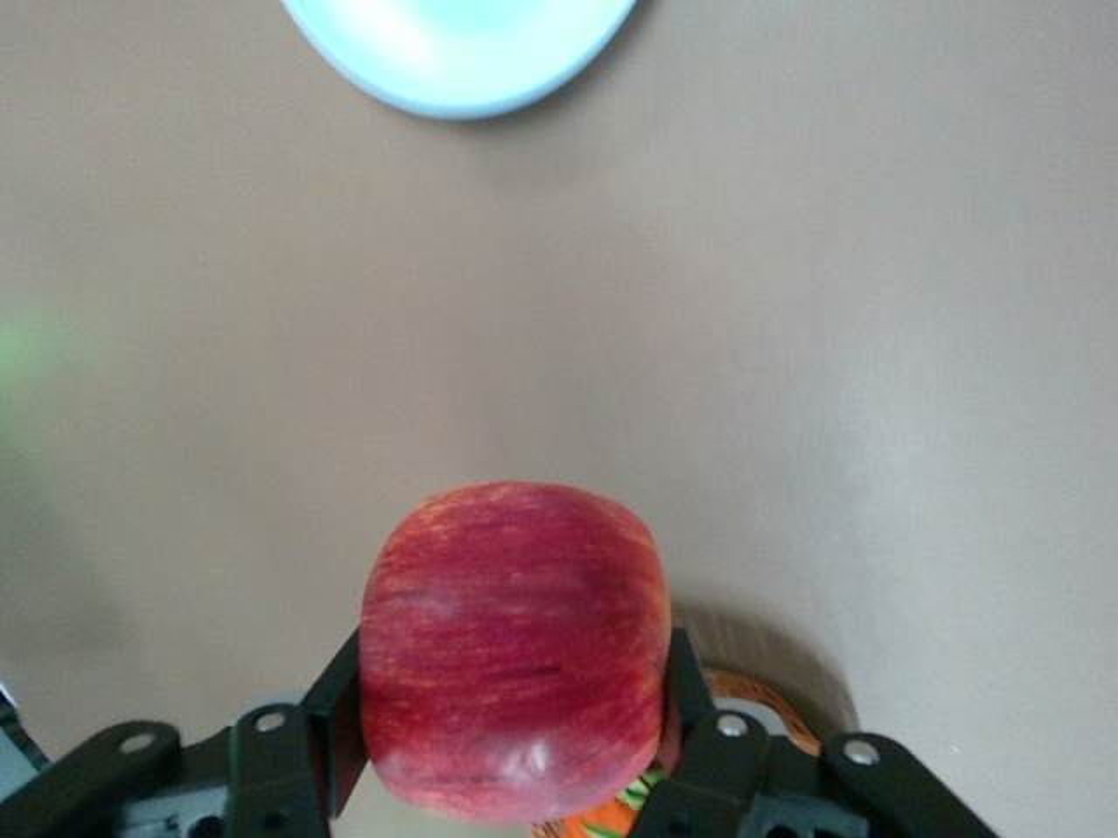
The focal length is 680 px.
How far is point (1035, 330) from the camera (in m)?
0.332
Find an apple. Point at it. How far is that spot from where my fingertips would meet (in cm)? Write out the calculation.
Where the fingertips would meet: at (522, 681), depth: about 16.4 cm
Apple: at (514, 638), depth: about 12.3 cm
Forward = object depth - fingertip depth = 12.3 - 16.4 = -4.1 cm
Right of the fingertips: about 0.1 cm
Down from the fingertips: about -2.4 cm
Straight-line distance = sqrt(forward^2 + right^2 + down^2) = sqrt((-4.1)^2 + 0.1^2 + (-2.4)^2) = 4.8 cm
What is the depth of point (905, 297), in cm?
34.0
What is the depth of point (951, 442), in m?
0.364
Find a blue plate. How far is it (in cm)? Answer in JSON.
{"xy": [448, 60], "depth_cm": 33.0}
